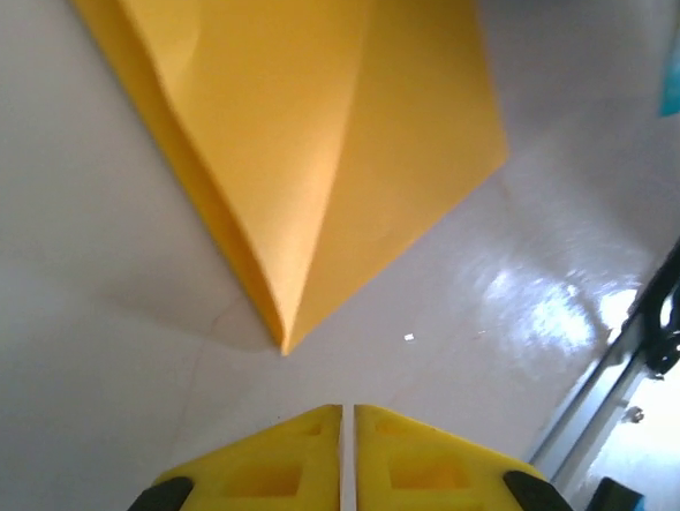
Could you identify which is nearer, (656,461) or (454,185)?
(454,185)

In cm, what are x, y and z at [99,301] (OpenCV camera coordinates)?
(-4.4, 0.9, 8.3)

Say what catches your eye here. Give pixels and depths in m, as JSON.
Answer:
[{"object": "table", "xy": [548, 312], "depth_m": 0.189}]

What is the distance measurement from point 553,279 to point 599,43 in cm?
9.4

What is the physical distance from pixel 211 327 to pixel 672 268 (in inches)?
11.22

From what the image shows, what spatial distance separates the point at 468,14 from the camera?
0.420ft

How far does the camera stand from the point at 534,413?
19.9 centimetres

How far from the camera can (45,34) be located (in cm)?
7.1

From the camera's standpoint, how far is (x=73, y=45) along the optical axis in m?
0.074

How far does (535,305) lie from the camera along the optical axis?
0.595 ft

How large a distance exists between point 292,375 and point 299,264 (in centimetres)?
2.8

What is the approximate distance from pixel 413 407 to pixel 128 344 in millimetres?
92

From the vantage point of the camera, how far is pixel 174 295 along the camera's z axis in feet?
0.301

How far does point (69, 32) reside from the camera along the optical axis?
0.073m

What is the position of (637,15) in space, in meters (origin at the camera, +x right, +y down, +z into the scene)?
(0.126, -0.101, 0.190)

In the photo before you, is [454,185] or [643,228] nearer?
[454,185]

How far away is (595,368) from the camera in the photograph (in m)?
0.232

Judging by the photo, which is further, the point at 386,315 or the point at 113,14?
the point at 386,315
